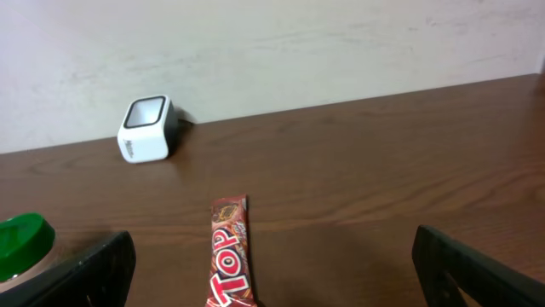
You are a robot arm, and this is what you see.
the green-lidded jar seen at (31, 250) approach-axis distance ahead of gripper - 0.112 metres
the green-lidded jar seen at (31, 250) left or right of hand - left
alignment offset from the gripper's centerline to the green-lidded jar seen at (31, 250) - 0.214 metres to the left, 0.109 metres down
